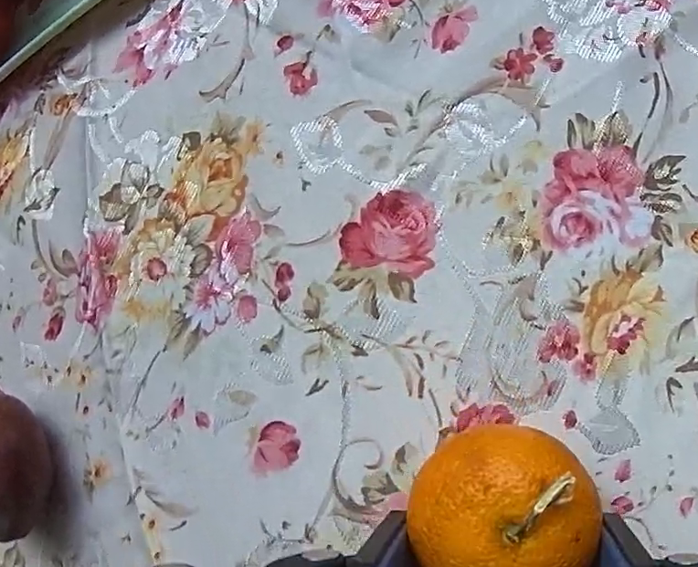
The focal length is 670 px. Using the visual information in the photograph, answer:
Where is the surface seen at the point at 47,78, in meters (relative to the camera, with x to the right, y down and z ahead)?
(-0.173, -0.115, 0.345)

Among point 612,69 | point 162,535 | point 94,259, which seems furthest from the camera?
point 94,259

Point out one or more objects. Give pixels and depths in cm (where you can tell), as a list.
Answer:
- mandarin (504, 519): 11.2 cm
- plum (0, 463)

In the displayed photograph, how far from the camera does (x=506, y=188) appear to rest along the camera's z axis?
0.274 metres

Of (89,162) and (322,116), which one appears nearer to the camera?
(322,116)

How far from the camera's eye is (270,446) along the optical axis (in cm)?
28.4

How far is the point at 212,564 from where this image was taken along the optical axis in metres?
0.283

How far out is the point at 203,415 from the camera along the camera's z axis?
294 mm

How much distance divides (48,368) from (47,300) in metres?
0.033

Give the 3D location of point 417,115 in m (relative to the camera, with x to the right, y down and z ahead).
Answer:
(0.027, -0.072, 0.287)

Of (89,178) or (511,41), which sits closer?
(511,41)

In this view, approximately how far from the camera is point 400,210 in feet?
0.928

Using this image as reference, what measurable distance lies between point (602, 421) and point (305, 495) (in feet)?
0.415

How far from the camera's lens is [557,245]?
0.266 metres

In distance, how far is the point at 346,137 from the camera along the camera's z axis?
0.962 feet

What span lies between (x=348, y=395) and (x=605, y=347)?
106mm

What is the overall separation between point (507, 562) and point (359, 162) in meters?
0.207

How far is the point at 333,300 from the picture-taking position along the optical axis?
0.285 metres
